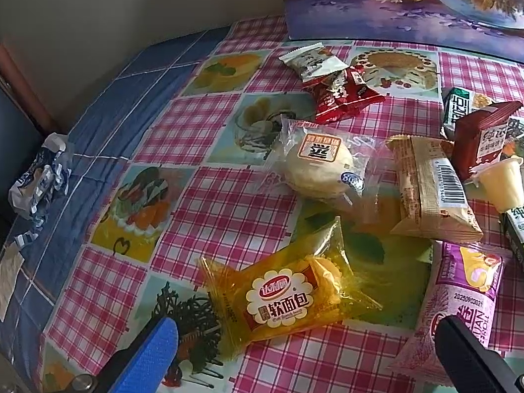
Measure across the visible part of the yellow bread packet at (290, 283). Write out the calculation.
True span ≈ 9.4 cm
Opposite edges: (214, 307), (349, 265)
Span in pixels = √((349 - 214)² + (307 - 265)²) = 141 px
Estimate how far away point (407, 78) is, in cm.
32.2
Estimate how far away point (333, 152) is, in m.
0.228
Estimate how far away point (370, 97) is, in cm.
27.5
